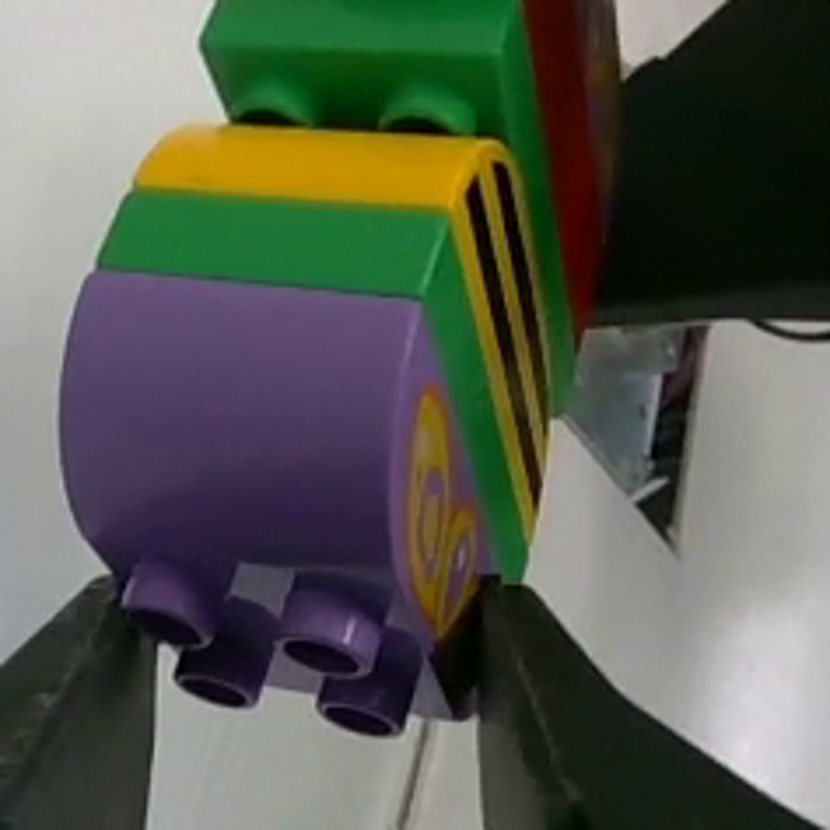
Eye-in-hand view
Suppose the planner flips the frame vertically. Which side, left or right, holds the green brick located at (173, 232)? Format: JSON
=> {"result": "left"}
Pushing it toward the image centre, which direction does the purple brick located at (260, 439) go: left or right? Format: JSON
=> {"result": "right"}
